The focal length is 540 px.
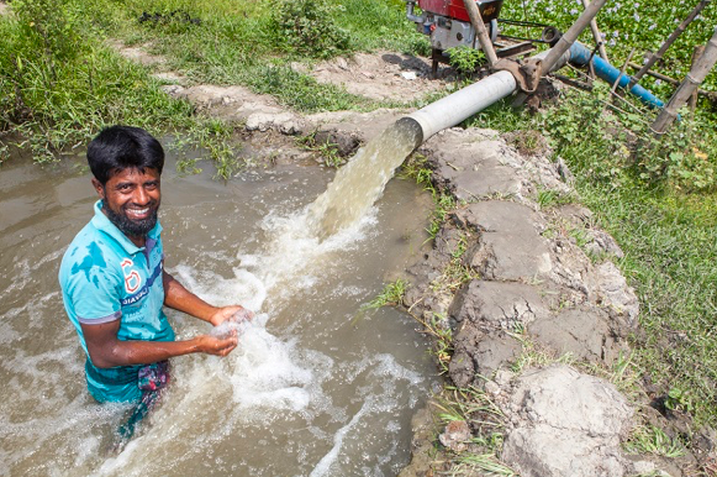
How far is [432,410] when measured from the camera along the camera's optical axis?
2935mm

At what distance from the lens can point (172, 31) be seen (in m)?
7.85

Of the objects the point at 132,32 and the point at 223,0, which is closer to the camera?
the point at 132,32

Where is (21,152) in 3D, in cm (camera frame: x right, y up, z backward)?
(-332, 84, -533)

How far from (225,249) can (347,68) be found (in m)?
4.08

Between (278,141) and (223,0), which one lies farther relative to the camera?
(223,0)

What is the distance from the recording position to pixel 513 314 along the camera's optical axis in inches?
125

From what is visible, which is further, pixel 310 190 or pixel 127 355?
pixel 310 190

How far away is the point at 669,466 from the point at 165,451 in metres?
2.42

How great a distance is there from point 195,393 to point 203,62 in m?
5.01

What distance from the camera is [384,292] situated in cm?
380

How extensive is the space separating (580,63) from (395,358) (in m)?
5.34

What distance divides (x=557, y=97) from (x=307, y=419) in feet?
16.3

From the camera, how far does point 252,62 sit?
280 inches

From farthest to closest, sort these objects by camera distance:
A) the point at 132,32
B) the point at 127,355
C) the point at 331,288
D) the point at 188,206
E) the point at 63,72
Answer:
the point at 132,32 > the point at 63,72 > the point at 188,206 > the point at 331,288 > the point at 127,355

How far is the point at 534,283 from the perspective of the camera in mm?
3406

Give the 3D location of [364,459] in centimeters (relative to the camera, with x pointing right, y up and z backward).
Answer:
(3, -112, -277)

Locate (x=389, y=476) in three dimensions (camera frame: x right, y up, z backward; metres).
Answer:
(0.15, -1.17, -2.69)

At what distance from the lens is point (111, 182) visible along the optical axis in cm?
212

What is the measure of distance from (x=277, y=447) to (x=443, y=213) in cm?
222

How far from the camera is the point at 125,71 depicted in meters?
6.22

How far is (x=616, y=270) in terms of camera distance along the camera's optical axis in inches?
144

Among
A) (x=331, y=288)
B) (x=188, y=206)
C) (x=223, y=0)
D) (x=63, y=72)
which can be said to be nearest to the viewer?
(x=331, y=288)
